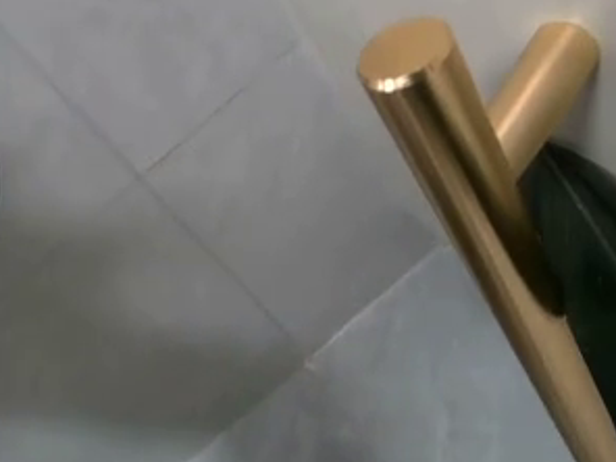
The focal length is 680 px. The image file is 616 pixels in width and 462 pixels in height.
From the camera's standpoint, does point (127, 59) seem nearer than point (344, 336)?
Yes

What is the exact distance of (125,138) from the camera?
617mm

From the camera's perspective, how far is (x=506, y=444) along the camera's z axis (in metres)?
0.738

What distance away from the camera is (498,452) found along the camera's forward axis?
737mm

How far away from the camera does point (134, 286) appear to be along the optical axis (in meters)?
0.711

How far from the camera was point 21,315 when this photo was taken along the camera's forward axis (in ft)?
2.153

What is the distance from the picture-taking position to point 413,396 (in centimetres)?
81.2

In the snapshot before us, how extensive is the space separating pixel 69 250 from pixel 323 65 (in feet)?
1.016

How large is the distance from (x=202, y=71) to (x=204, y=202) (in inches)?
5.65

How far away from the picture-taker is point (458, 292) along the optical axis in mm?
846

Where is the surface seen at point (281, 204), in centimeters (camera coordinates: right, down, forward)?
(-3.0, -2.9, 74.6)

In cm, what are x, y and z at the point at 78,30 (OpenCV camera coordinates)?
(-19.2, -16.9, 54.2)

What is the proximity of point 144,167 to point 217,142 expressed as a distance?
7.6 cm

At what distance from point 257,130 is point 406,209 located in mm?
237

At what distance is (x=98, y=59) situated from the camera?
0.564m

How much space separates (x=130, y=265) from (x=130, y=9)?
26.7 centimetres

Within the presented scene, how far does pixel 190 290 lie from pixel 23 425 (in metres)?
0.234

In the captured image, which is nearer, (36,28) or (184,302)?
(36,28)

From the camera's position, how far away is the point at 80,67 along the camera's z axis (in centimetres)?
55.9

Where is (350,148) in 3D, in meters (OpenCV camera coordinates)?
(0.044, -0.090, 0.748)

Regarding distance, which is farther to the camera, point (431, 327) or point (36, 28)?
point (431, 327)
